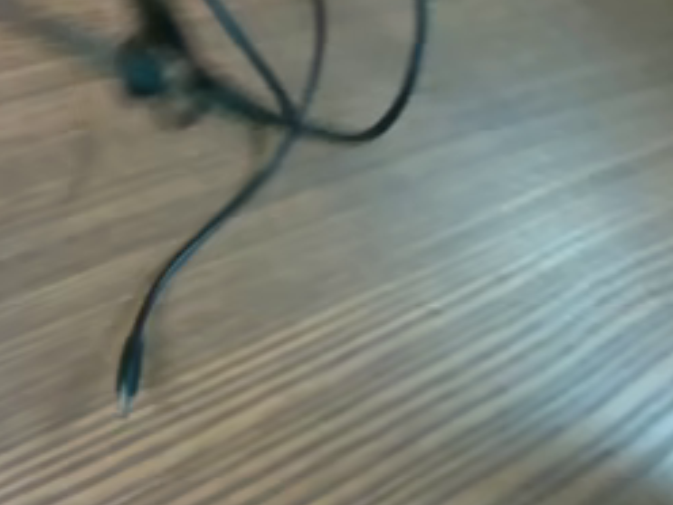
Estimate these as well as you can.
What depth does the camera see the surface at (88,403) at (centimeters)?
Along the camera's viewing axis, the surface at (88,403) is 32.7 cm out.
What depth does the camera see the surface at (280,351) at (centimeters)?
The estimated depth of the surface at (280,351) from the camera is 35.3 cm.
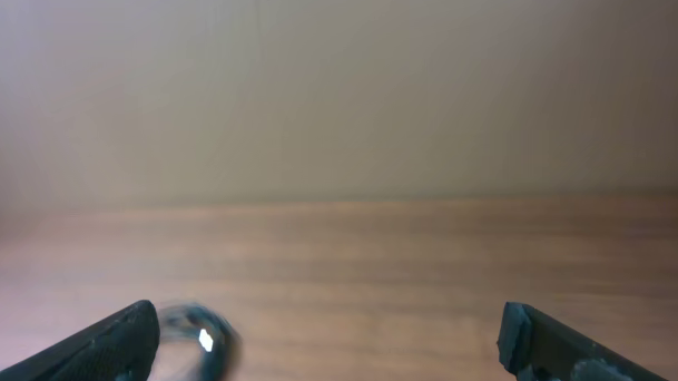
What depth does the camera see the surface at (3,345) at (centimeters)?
Along the camera's viewing axis, the surface at (3,345) is 39.6 cm out.
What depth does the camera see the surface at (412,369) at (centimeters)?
The estimated depth of the surface at (412,369) from the camera is 31.5 cm.
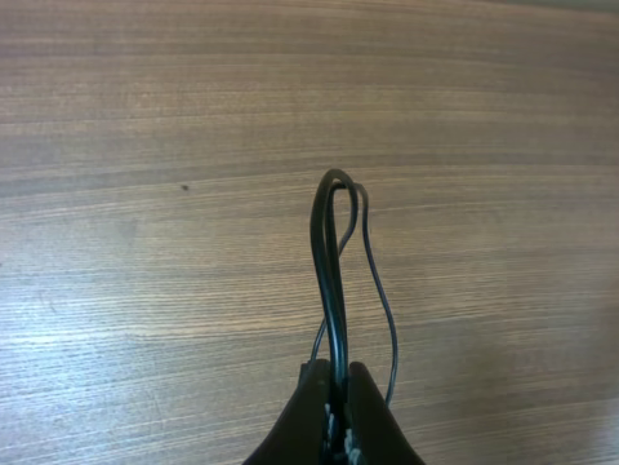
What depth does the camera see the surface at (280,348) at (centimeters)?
Along the camera's viewing axis, the surface at (280,348) is 33.5 cm out.
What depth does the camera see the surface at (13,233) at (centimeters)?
The estimated depth of the surface at (13,233) from the camera is 34.8 cm.
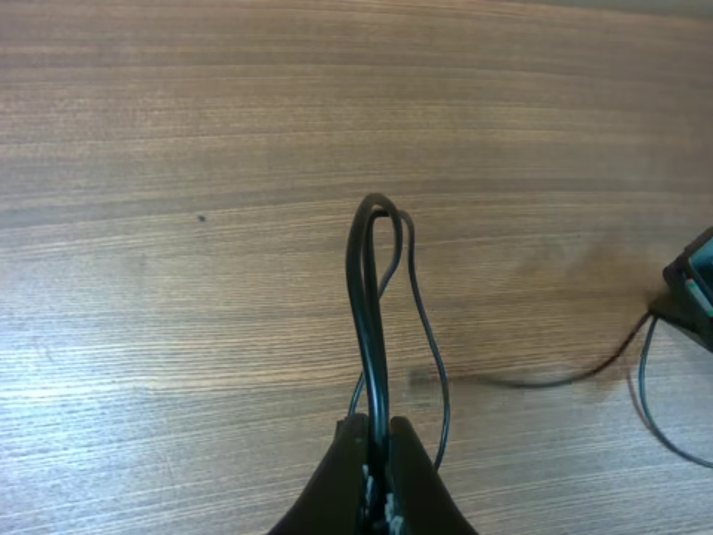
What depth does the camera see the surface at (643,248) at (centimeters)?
Along the camera's viewing axis, the surface at (643,248) is 41.3 cm out.
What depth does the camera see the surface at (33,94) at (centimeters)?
The estimated depth of the surface at (33,94) from the camera is 39.3 cm.
